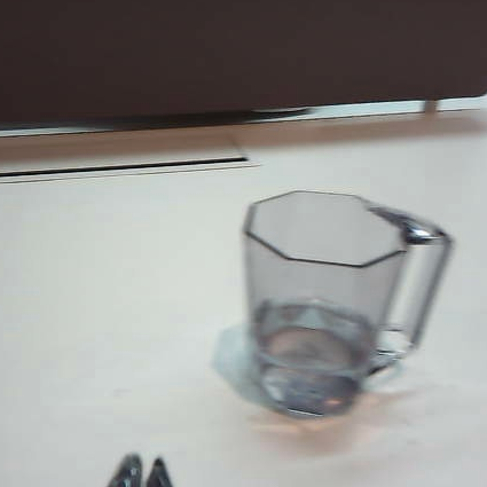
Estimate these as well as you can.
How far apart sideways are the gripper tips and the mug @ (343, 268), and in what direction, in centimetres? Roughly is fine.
7 centimetres to the right.
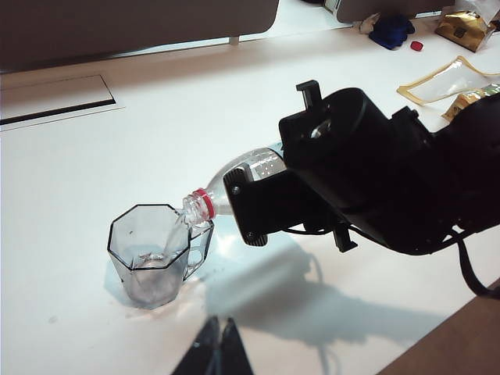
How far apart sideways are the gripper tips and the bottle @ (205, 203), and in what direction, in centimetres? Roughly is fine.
4 centimetres to the left.
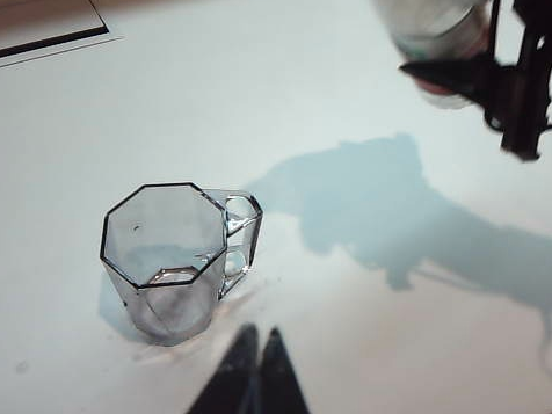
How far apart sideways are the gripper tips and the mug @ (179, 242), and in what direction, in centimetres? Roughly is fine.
10 centimetres to the left.
